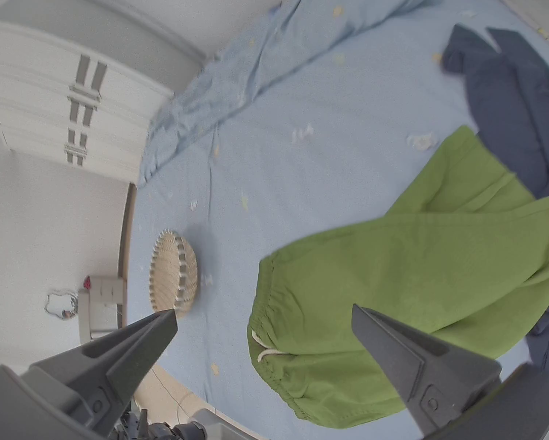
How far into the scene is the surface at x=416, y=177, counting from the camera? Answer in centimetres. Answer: 23.6 cm
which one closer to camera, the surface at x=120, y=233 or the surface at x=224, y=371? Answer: the surface at x=224, y=371
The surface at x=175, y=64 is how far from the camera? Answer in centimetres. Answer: 98.5 cm
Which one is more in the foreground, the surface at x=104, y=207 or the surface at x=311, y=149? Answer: the surface at x=311, y=149
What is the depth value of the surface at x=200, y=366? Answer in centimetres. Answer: 43.2 cm
